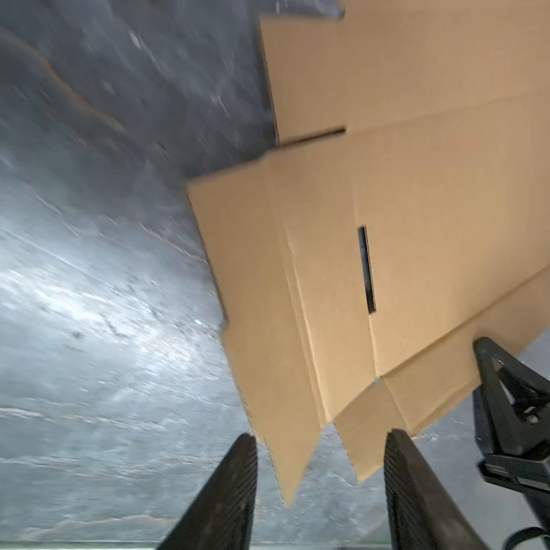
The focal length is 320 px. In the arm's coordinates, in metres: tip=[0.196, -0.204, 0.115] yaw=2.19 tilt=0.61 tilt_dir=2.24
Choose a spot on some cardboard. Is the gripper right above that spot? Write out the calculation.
Cardboard: pixel (476, 187)
Where the gripper would land: (210, 302)
Gap right in the picture ≈ 0.194 m
Gap up in the picture ≈ 0.038 m
Picture right, in the arm's axes = (cos(yaw), sin(yaw)) = (cos(2.19), sin(2.19)) = (-0.580, 0.814)
Picture up, in the arm's axes = (-sin(yaw), cos(yaw)) = (-0.814, -0.580)
Move = gap right * picture right + gap up * picture up = 0.194 * (-0.580, 0.814) + 0.038 * (-0.814, -0.580) = (-0.143, 0.136) m
Goal = tip + move = (0.196, -0.204) + (-0.143, 0.136) = (0.053, -0.068) m
Distance to move = sqrt((-0.143)^2 + 0.136^2) = 0.197 m
Lined up (within 0.02 m)? 0.197 >= 0.02, so no
